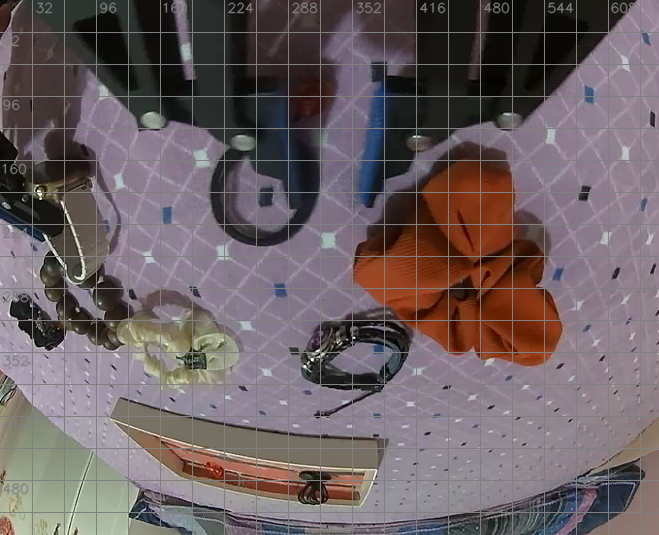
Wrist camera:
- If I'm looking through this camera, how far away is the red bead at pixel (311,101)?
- Roughly 4.1 inches from the viewpoint.
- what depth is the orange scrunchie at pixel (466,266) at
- 3.8 inches, roughly.
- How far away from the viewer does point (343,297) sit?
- 6.3 inches from the camera.
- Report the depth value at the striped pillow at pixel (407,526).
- Depth: 28.2 inches.
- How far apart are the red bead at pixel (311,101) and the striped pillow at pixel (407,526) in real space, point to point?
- Estimated: 45.4 inches.
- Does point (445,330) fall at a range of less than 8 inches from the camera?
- Yes
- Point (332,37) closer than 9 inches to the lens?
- Yes
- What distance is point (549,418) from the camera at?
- Depth: 10.0 inches.
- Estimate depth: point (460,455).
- Maybe 12.2 inches.
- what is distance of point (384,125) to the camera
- Its depth is about 3.0 inches.
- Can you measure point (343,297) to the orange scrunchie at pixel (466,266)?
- My estimate is 3.0 inches.
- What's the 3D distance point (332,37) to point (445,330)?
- 5.2 inches or so.
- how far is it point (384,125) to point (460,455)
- The distance is about 15.7 inches.
